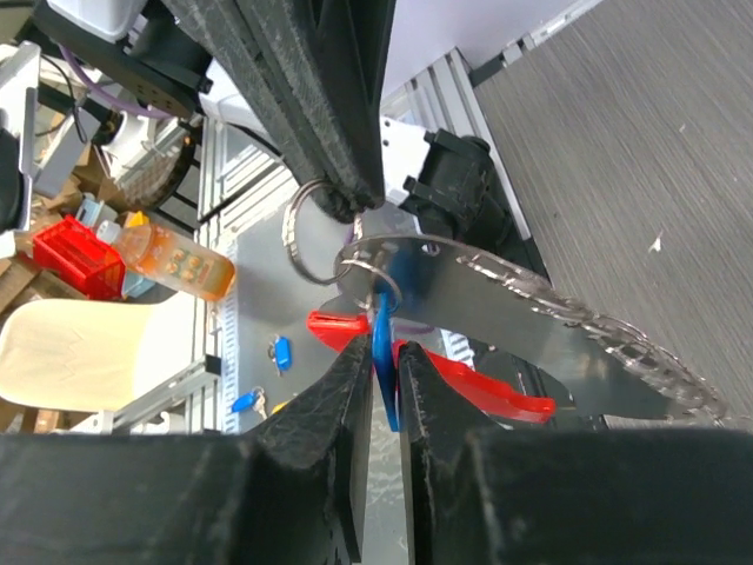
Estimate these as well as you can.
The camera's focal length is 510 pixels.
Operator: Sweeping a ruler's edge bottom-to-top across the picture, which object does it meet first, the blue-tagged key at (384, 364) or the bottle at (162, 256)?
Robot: the blue-tagged key
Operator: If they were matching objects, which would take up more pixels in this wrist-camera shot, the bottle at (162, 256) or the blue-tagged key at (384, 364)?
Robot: the blue-tagged key
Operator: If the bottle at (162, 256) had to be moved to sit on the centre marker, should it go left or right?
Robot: right
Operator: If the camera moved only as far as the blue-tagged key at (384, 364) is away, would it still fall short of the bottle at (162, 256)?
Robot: yes
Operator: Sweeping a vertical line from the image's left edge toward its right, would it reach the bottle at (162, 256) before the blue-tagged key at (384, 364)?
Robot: yes
